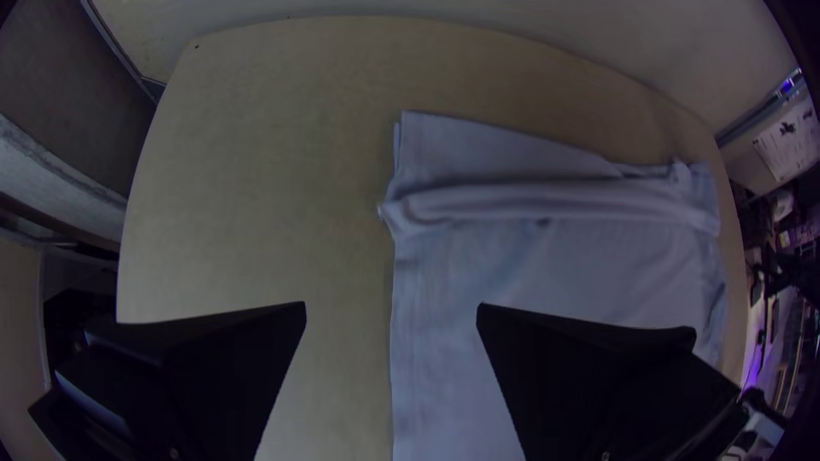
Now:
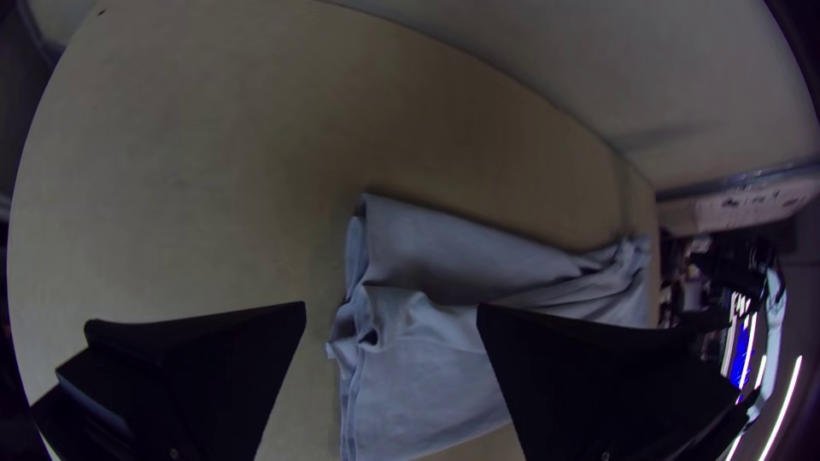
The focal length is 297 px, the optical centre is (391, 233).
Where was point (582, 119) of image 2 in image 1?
[601, 61]
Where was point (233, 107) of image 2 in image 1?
[308, 81]
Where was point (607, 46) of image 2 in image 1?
out of view
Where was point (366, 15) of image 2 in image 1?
[388, 18]
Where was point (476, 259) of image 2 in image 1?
[504, 152]
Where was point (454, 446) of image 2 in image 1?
hidden
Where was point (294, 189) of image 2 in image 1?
[354, 117]
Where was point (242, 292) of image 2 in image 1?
[319, 180]
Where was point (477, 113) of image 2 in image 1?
[488, 62]
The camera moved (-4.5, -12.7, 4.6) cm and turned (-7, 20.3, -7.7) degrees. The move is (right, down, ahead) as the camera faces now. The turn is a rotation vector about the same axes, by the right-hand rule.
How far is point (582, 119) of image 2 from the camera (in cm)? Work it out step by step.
In image 1: (601, 61)
Lens distortion: too large to triangulate
Estimated depth: about 40.3 cm
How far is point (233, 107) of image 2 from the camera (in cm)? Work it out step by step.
In image 1: (308, 81)
Lens distortion: too large to triangulate
Estimated depth: about 17.0 cm
